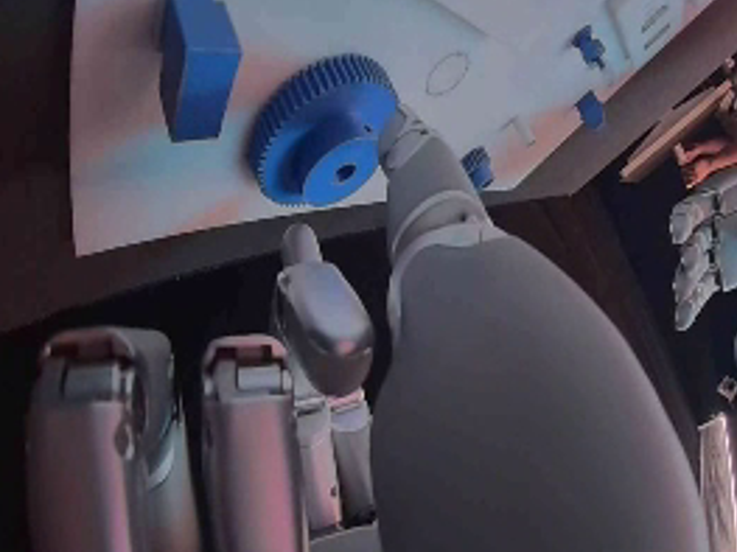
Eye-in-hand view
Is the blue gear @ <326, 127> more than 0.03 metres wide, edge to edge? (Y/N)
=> Y.
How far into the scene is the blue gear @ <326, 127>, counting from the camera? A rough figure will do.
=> 13 centimetres.
